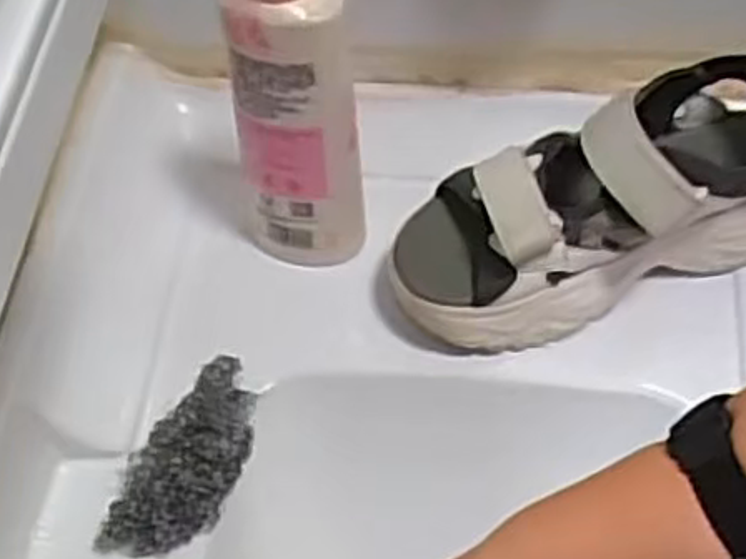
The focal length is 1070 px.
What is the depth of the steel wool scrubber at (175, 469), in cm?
56.7
